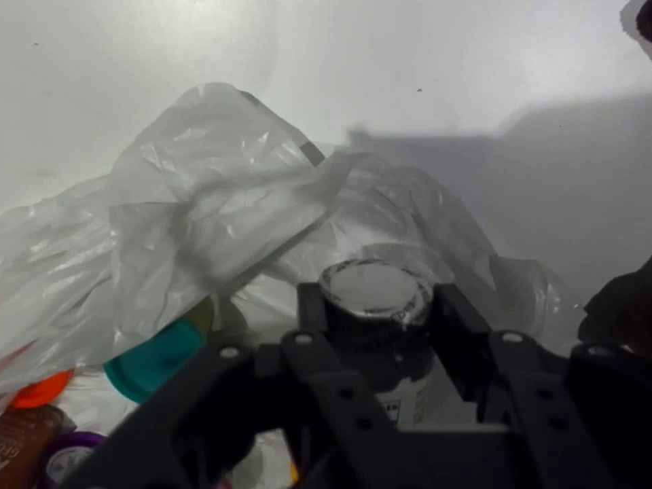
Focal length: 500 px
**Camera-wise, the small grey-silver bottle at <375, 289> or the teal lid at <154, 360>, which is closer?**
The small grey-silver bottle is nearer the lens.

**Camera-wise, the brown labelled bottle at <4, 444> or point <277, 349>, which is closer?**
Point <277, 349> is nearer the lens.

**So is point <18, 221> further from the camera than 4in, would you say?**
Yes.

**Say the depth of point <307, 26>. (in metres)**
I'd estimate 0.236m.

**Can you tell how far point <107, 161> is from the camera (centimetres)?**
Depth: 25.3cm.

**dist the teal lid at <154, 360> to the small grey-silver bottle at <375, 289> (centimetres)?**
I get 12.2cm.

